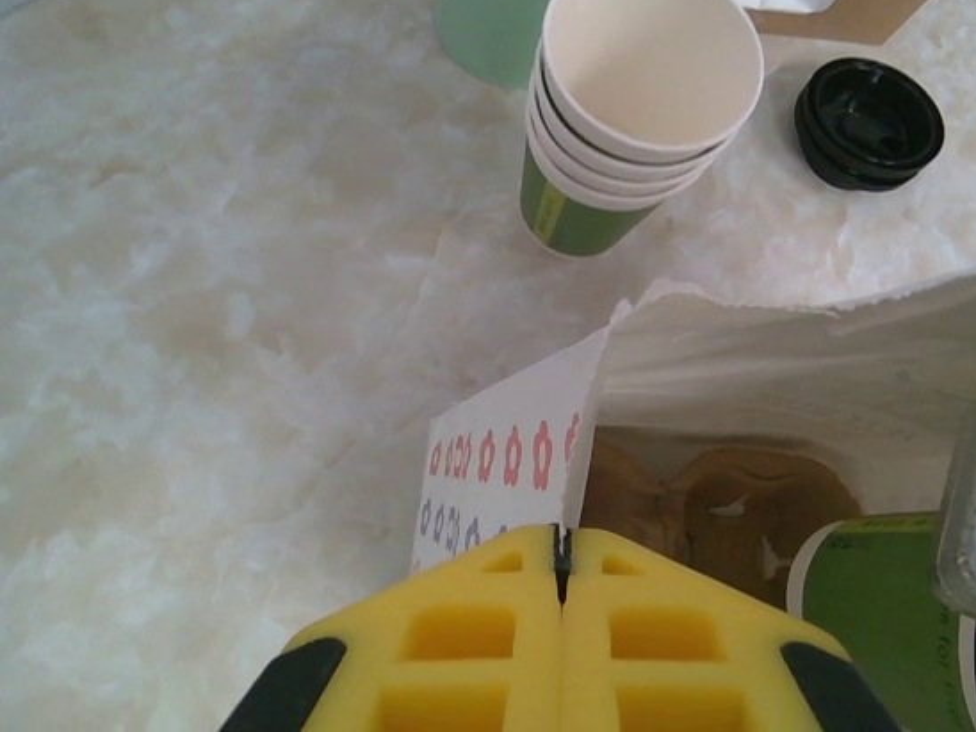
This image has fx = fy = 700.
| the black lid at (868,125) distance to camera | 0.45 m |
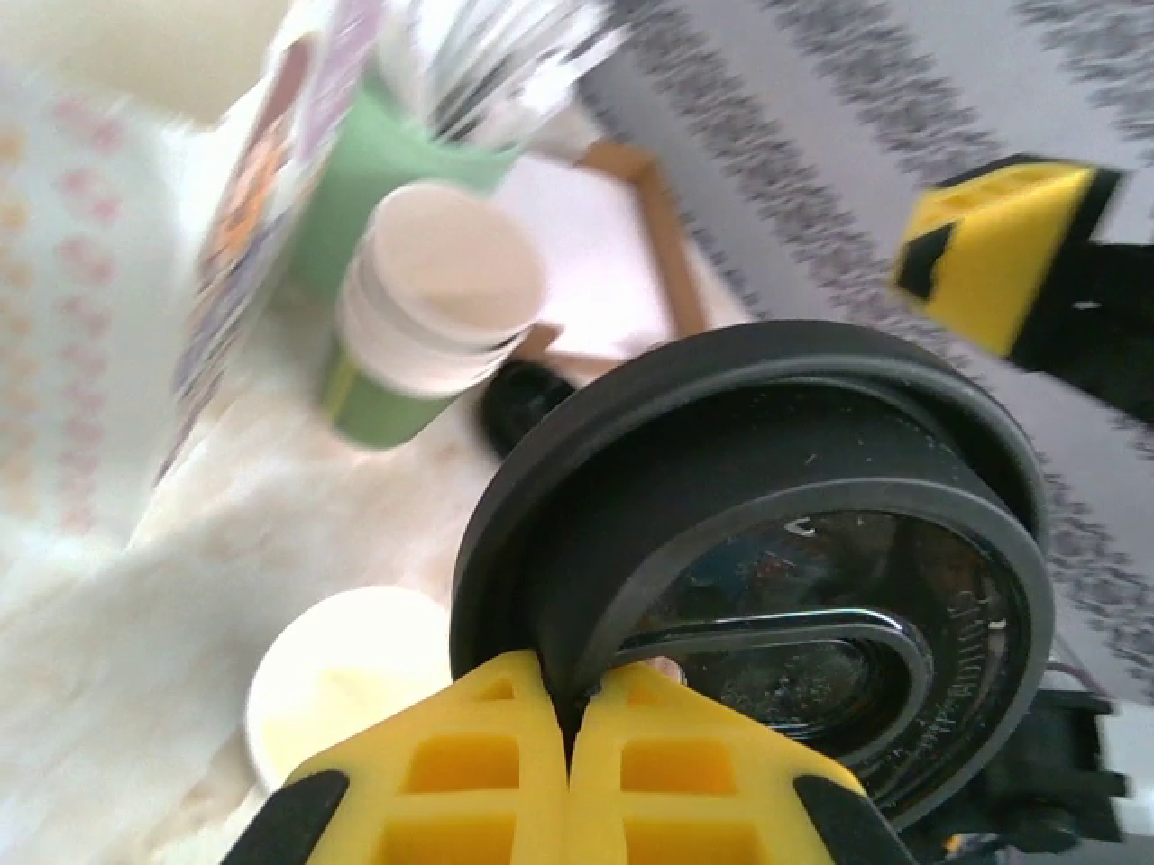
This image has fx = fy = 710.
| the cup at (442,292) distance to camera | 0.33 m |
